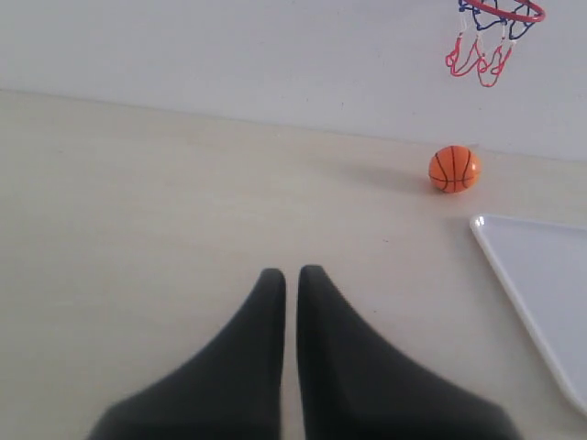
lens-to-orange ball distance:
561mm.
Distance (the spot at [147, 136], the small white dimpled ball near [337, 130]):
No small white dimpled ball in this image.
